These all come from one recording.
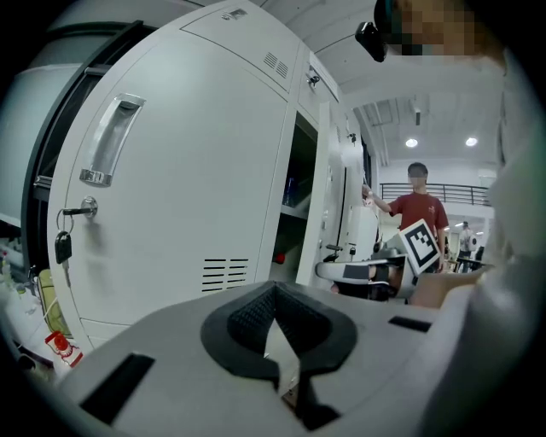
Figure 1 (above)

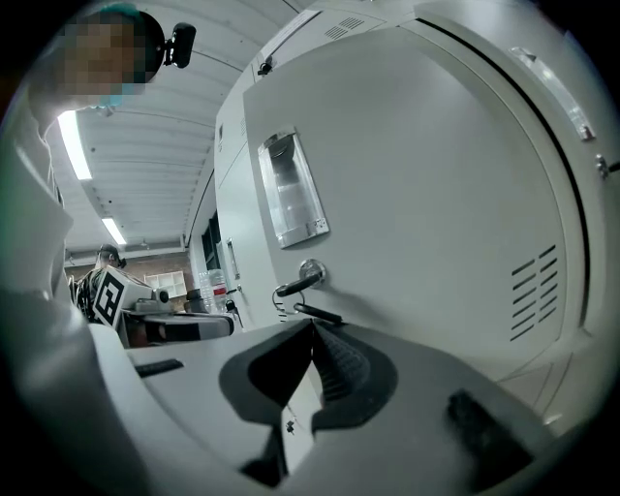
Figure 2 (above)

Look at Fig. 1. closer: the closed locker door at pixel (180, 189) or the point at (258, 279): closed locker door at pixel (180, 189)
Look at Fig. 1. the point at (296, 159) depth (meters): 0.48
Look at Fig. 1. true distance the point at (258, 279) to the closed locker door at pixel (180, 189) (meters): 0.18
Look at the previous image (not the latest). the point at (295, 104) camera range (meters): 0.24
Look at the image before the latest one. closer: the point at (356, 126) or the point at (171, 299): point at (171, 299)
